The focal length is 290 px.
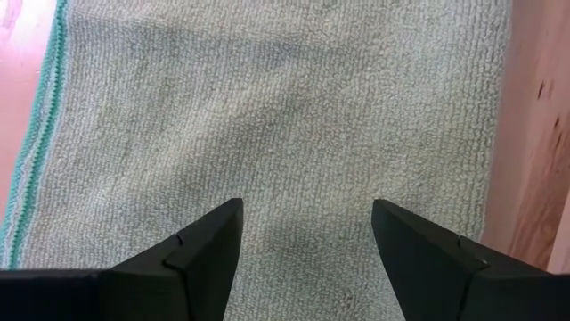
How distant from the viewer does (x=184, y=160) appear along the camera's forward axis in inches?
5.06

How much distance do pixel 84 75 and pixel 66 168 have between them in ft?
0.145

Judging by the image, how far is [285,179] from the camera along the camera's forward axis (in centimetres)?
12.5

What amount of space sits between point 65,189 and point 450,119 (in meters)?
0.174

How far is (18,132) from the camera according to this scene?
13.5 cm

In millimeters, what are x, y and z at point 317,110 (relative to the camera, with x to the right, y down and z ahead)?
(13, -23, 126)

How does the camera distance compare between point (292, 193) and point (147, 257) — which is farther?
point (292, 193)

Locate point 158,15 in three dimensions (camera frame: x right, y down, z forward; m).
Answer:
(-0.061, -0.069, 0.134)

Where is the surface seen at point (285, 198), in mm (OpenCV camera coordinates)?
(-1, 15, 125)

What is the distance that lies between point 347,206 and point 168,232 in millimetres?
79

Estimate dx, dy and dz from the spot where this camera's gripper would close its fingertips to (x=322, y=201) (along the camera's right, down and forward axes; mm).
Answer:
(5, -2, 14)

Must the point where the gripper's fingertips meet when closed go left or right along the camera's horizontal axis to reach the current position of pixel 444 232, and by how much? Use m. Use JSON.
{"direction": "right", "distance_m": 0.033}

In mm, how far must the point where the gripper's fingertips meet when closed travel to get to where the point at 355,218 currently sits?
23

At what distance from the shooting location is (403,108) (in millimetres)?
123

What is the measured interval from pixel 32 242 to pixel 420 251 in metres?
0.162

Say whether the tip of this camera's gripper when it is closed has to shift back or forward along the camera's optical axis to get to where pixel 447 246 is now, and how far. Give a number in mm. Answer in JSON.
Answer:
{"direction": "back", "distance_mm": 41}

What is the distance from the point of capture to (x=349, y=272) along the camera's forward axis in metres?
0.121

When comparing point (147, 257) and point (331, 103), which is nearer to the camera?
point (147, 257)

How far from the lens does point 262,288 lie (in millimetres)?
123

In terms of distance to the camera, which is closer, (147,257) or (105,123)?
(147,257)

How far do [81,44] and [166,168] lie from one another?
74mm

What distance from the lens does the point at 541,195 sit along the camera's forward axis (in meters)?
0.111

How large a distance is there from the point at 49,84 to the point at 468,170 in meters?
0.193

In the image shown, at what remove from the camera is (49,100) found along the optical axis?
0.444ft

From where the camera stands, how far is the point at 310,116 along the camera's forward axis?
126 mm
